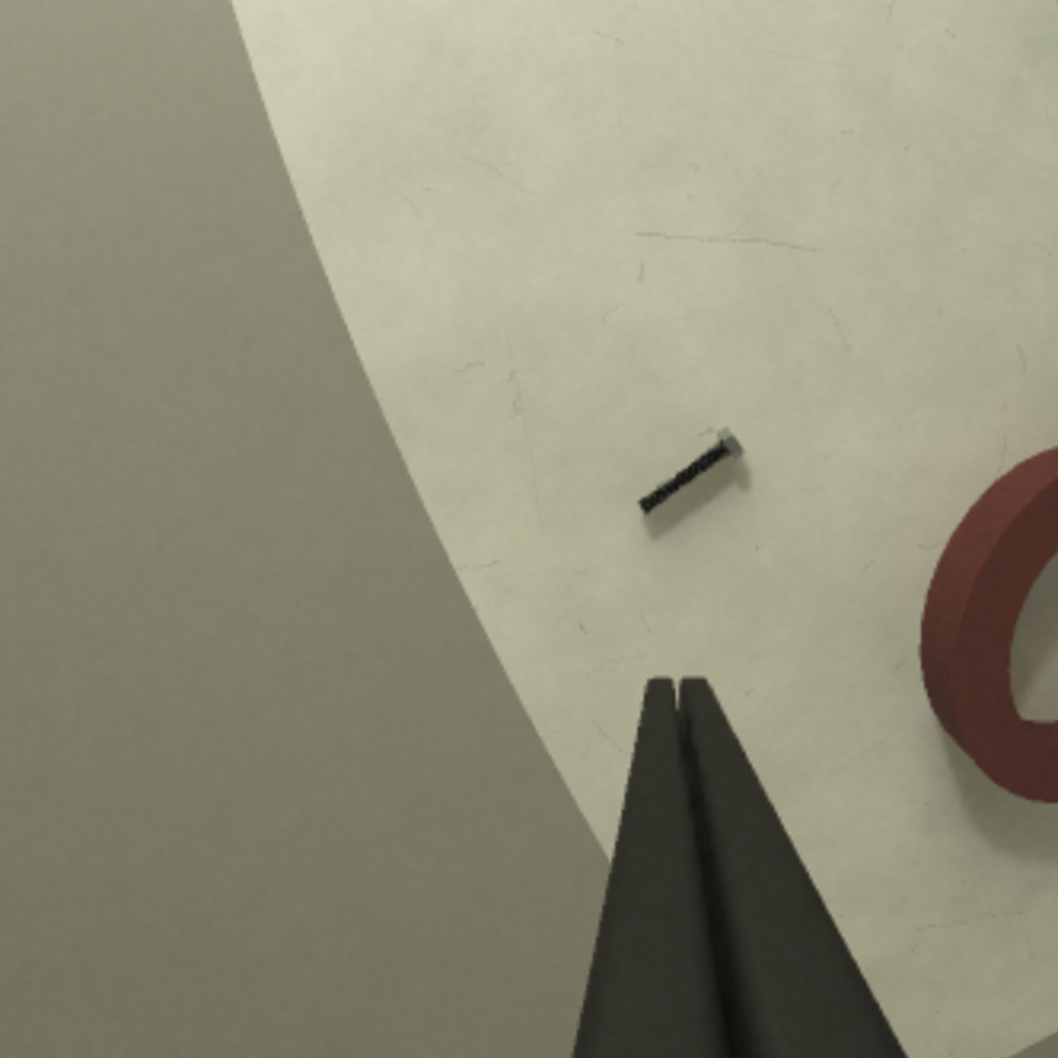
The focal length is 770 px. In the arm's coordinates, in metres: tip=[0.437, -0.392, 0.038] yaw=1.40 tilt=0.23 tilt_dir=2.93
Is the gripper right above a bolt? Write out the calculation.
Bolt: at (693, 470)
Where the gripper would land: (645, 559)
Gap right in the picture ≈ 0.012 m
Gap up in the picture ≈ 0.025 m
Picture right, in the arm's axes = (cos(yaw), sin(yaw)) = (cos(1.40), sin(1.40)) = (0.170, 0.985)
Picture up, in the arm's axes = (-sin(yaw), cos(yaw)) = (-0.985, 0.170)
Move = gap right × picture right + gap up × picture up = 0.012 × (0.170, 0.985) + 0.025 × (-0.985, 0.170) = (-0.023, 0.016) m
New position = tip + move = (0.437, -0.392) + (-0.023, 0.016) = (0.414, -0.376) m
Distance to move = √((-0.023)² + 0.016²) = 0.028 m
Lined up (within 0.02 m)? 0.028 ≥ 0.02, so no
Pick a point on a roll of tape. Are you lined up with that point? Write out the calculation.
Roll of tape: at (999, 581)
Where the gripper would land: (645, 559)
Gap right in the picture ≈ 0.094 m
Gap up in the picture ≈ -0.003 m
Picture right, in the arm's axes = (cos(yaw), sin(yaw)) = (cos(1.40), sin(1.40)) = (0.170, 0.985)
Picture up, in the arm's axes = (-sin(yaw), cos(yaw)) = (-0.985, 0.170)
Move = gap right × picture right + gap up × picture up = 0.094 × (0.170, 0.985) + (-0.003) × (-0.985, 0.170) = (0.019, 0.092) m
New position = tip + move = (0.437, -0.392) + (0.019, 0.092) = (0.456, -0.300) m
Distance to move = √(0.019² + 0.092²) = 0.094 m
Lined up (within 0.02 m)? 0.094 ≥ 0.02, so no
